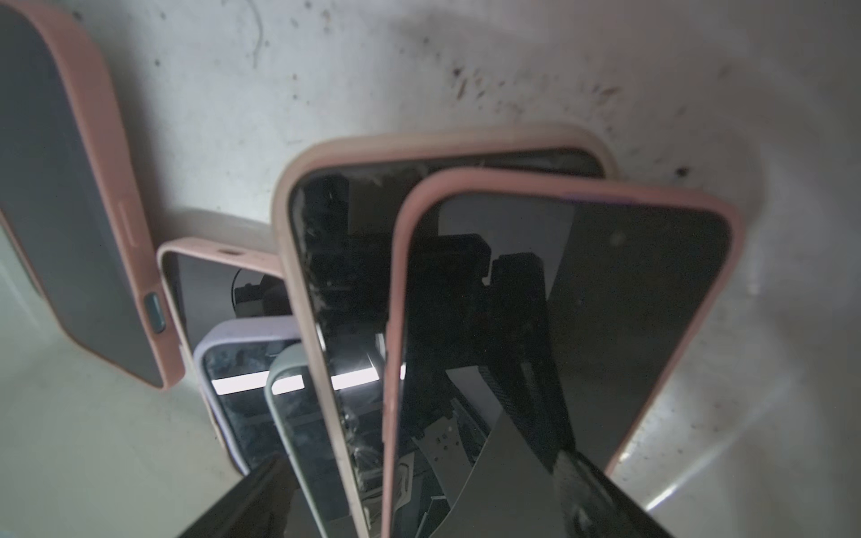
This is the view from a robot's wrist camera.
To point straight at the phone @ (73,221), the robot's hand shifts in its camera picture up.
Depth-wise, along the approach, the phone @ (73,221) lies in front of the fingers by 54 millimetres.
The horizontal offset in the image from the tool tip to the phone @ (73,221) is 142 millimetres left.
